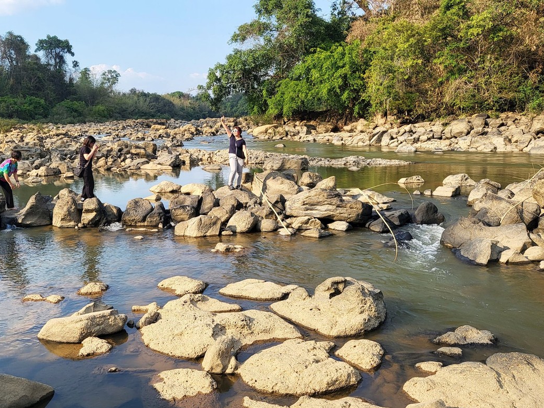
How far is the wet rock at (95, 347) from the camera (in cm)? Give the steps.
Opposite edges: (79, 350), (112, 346)
Physical size ≈ 37.1 cm
Size in the image = √((112 - 79)² + (350 - 346)²) = 33 px
Focal length ≈ 490 px
Distance = focal length · physical size / size in the image = 490 · 37.1 / 33 = 550.9 cm
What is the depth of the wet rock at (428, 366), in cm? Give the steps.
Opposite edges: (414, 365), (441, 368)
Physical size ≈ 27.1 cm
Size in the image = √((441 - 414)² + (368 - 365)²) = 27 px
Distance = focal length · physical size / size in the image = 490 · 27.1 / 27 = 491.8 cm
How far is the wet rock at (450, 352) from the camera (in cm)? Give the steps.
Opposite edges: (435, 350), (462, 352)
Physical size ≈ 28.6 cm
Size in the image = √((462 - 435)² + (352 - 350)²) = 27 px
Distance = focal length · physical size / size in the image = 490 · 28.6 / 27 = 519.0 cm
